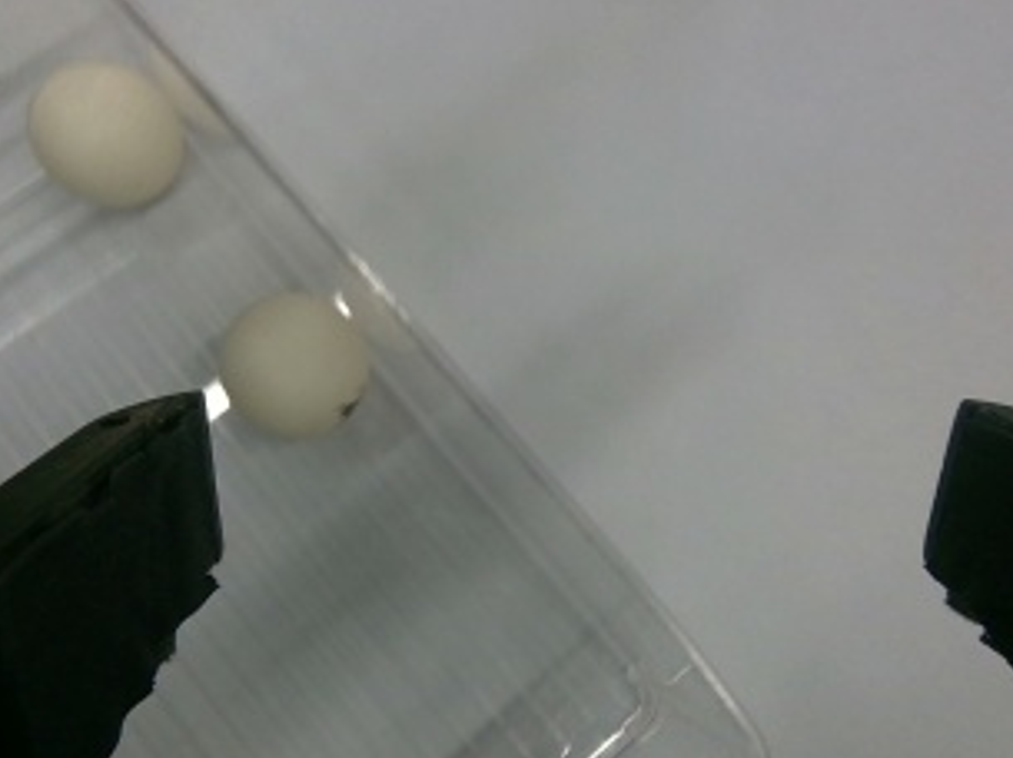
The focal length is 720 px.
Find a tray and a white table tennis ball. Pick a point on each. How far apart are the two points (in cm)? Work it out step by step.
Tray: pixel (430, 649), depth ≈ 21.1 cm
White table tennis ball: pixel (290, 347), depth ≈ 20.6 cm
Difference across the image ≈ 9.7 cm
Depth difference = 21.1 - 20.6 = 0.5 cm
Total distance = √(difference across the image² + depth difference²) = √(9.7² + 0.5²) = 9.7 cm
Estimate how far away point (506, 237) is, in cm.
23.8
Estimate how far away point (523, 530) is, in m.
0.22
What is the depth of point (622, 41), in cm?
25.5
